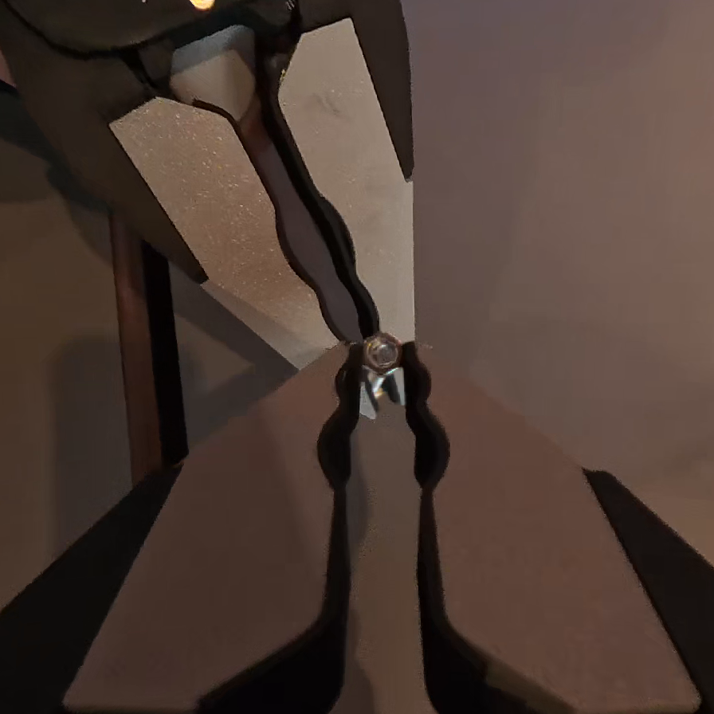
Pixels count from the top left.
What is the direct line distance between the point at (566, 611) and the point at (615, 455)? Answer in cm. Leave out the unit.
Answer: 16.2
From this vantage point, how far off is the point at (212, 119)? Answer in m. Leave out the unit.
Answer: 0.158
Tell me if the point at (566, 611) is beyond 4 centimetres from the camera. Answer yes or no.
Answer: yes
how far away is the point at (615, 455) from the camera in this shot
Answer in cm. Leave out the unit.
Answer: 21.8
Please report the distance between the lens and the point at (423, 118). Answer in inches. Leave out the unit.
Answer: 10.3
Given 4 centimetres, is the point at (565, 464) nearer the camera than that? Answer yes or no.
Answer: no
